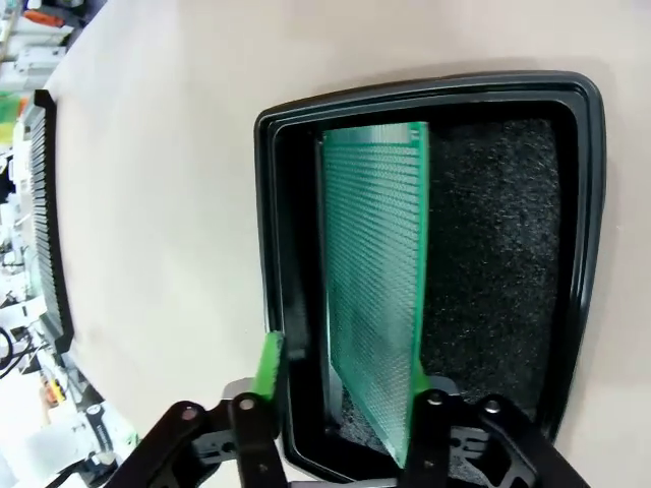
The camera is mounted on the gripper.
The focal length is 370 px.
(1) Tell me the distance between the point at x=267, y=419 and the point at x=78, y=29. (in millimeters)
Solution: 4447 millimetres
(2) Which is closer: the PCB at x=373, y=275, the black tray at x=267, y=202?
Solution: the PCB
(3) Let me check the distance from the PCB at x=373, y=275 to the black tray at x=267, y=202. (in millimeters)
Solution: 61 millimetres
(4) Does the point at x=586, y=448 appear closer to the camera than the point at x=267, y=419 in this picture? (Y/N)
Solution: N
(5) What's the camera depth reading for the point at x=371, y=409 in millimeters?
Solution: 134 millimetres
